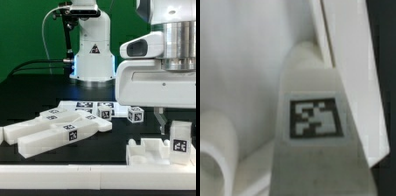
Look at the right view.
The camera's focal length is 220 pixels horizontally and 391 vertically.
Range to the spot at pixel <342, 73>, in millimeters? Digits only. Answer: 125
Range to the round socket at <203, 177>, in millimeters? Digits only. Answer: 152
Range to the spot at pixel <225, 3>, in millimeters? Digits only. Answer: 140
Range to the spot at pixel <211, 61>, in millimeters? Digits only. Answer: 146
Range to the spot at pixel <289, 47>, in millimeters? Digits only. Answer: 149
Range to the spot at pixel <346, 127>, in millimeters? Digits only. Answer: 76
